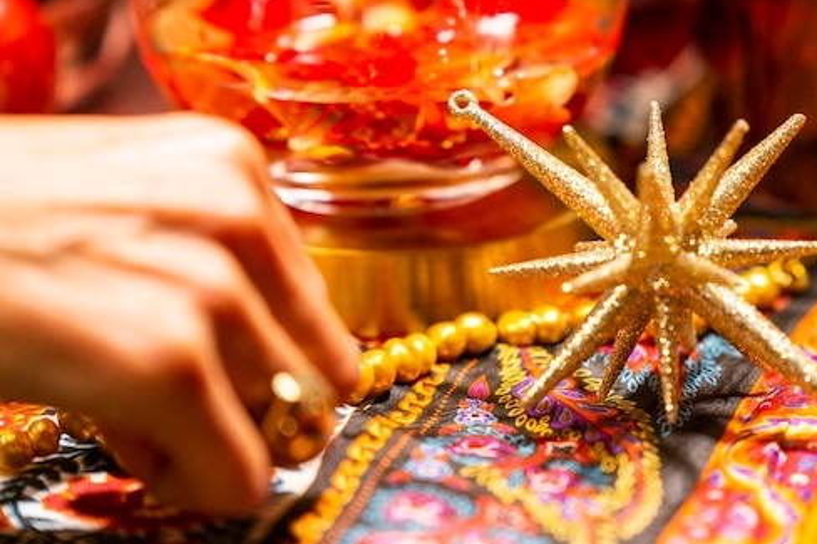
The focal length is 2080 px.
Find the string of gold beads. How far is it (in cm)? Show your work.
Pixel: (526, 330)
Opposite edges: (362, 367), (807, 273)
Span in pixels = √((807 − 362)² + (367 − 273)²) = 455 px
Real span ≈ 12.1 cm
Depth = focal length × real span ÷ span in pixels = 2080 × 12.1 ÷ 455 = 55.3 cm
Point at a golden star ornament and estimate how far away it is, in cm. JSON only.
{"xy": [670, 265], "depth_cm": 49.2}
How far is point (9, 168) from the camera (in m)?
0.44
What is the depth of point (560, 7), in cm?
59.3
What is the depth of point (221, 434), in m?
0.44
